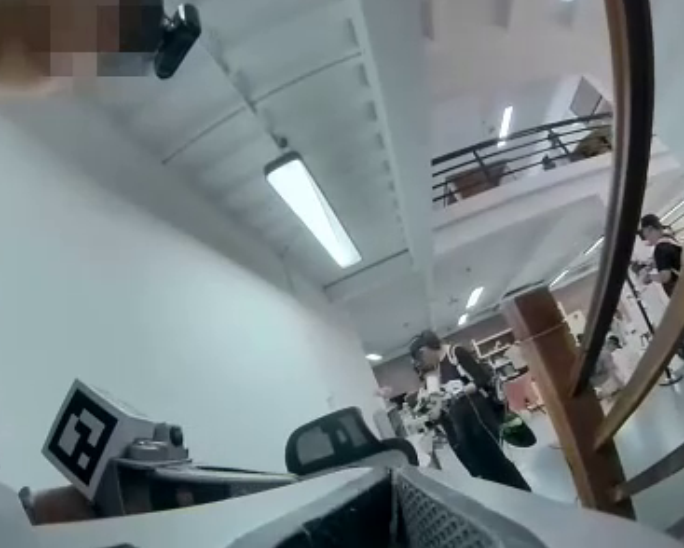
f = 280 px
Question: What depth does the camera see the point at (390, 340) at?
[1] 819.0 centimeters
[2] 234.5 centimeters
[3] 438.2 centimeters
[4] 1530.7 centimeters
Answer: [3]

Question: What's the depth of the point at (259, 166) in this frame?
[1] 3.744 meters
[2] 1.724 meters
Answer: [2]

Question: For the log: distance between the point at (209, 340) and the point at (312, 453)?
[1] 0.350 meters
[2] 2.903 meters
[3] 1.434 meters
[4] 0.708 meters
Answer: [4]

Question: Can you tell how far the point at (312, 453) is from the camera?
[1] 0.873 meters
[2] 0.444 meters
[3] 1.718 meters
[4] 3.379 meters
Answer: [1]

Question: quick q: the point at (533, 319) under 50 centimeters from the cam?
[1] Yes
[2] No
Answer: [2]

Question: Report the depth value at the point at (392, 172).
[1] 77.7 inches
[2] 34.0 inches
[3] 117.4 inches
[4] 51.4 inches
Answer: [1]

